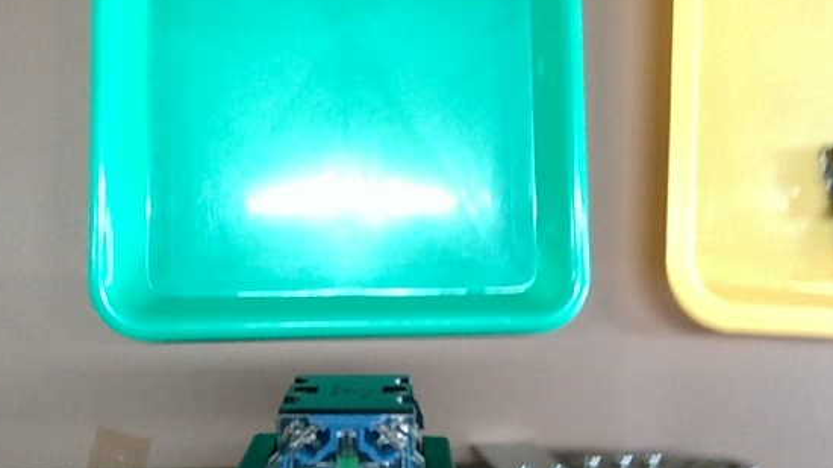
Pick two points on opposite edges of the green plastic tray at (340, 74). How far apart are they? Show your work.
Real span ≈ 25.0 cm
Edge pixels: (93, 116), (582, 116)
Span in the image = 582 − 93 = 489 px
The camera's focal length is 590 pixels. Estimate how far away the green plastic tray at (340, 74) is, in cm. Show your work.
Depth = focal length × real span ÷ span in the image = 590 × 25.0 ÷ 489 = 30.2 cm
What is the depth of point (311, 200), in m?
0.320
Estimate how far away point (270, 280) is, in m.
0.316
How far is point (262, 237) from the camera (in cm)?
31.7
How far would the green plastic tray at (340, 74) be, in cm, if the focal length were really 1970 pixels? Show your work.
Depth = focal length × real span ÷ span in the image = 1970 × 25.0 ÷ 489 = 100.7 cm
